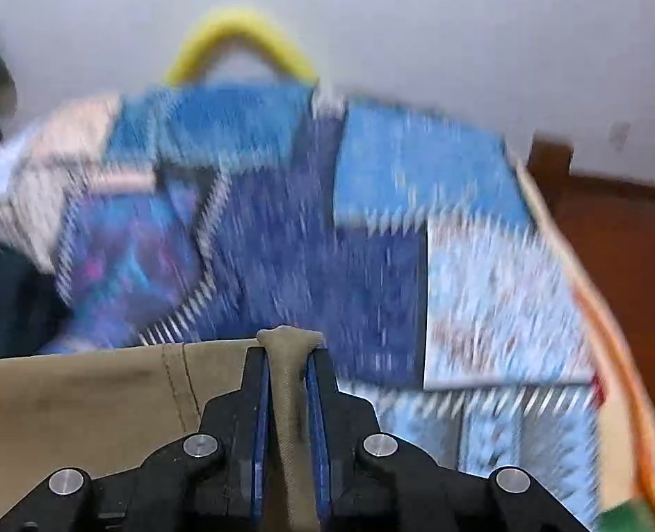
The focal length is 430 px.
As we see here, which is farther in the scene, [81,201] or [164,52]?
[164,52]

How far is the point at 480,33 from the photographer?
1053 mm

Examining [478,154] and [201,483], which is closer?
[201,483]

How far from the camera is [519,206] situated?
405mm

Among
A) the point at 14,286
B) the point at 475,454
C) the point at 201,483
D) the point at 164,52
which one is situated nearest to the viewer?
the point at 201,483

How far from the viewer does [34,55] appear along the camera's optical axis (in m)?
1.098

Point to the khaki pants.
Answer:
(3, 423)

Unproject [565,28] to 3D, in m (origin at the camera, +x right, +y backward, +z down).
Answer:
(0.733, -0.997, -0.694)

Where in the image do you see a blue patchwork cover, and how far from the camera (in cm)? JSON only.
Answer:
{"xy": [329, 229], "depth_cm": 39.0}

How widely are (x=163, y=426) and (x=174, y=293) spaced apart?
0.251 meters

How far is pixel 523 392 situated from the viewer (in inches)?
10.28

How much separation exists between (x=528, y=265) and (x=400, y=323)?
0.119 meters

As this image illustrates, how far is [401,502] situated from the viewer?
0.063m

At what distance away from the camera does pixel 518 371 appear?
0.893 feet

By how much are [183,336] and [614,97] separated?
1484 mm

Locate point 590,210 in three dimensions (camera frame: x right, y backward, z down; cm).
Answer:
(95.2, -132.9, -19.2)

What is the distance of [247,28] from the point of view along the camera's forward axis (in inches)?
42.20

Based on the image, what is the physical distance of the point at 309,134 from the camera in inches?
18.27

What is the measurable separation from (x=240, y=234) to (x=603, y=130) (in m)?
1.403
